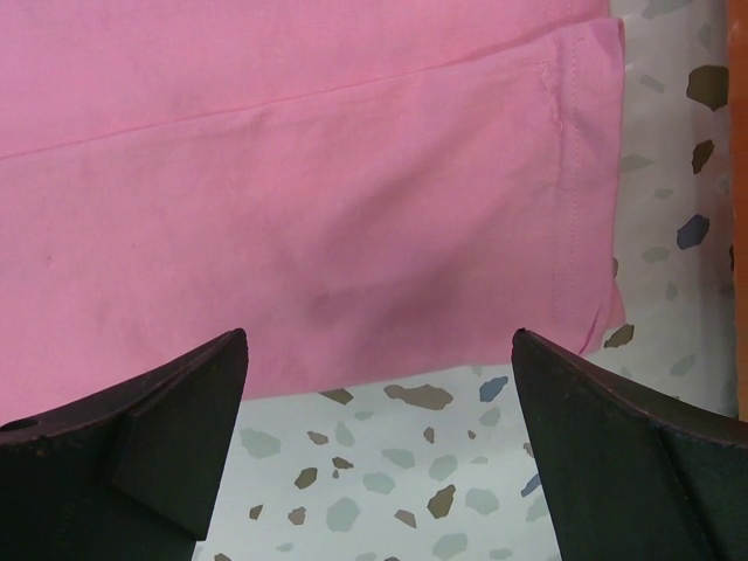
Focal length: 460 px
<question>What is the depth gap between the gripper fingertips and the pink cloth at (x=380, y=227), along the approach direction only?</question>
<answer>5.9 centimetres in the pointing direction.</answer>
